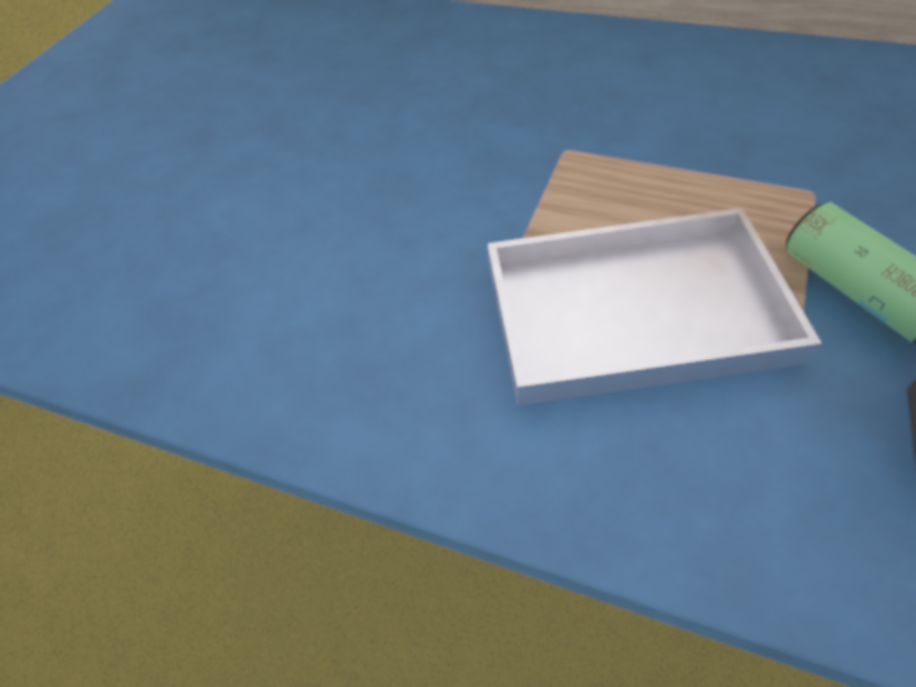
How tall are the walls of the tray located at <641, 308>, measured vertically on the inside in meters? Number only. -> 0.02
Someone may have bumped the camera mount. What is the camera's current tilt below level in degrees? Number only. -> 53
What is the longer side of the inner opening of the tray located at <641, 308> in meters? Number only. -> 0.22
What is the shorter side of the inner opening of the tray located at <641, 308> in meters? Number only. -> 0.14
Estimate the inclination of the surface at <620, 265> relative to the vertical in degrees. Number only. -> 90
